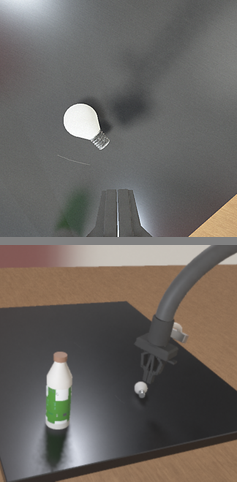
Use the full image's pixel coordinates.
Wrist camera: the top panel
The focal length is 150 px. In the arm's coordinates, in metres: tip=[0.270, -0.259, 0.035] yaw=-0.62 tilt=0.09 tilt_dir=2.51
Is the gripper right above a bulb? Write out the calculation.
Bulb: pixel (85, 124)
Where the gripper would land: (121, 146)
Gap right in the picture ≈ -0.034 m
Gap up in the picture ≈ 0.044 m
Picture right, in the arm's axes = (cos(yaw), sin(yaw)) = (cos(-0.62), sin(-0.62)) = (0.814, -0.581)
Picture up, in the arm's axes = (-sin(yaw), cos(yaw)) = (0.581, 0.814)
Move = gap right × picture right + gap up × picture up = -0.034 × (0.814, -0.581) + 0.044 × (0.581, 0.814) = (-0.002, 0.056) m
Target = tip + move = (0.270, -0.259) + (-0.002, 0.056) = (0.268, -0.203) m
Length of the move = √((-0.002)² + 0.056²) = 0.056 m
Lined up (within 0.02 m)? 0.056 ≥ 0.02, so no
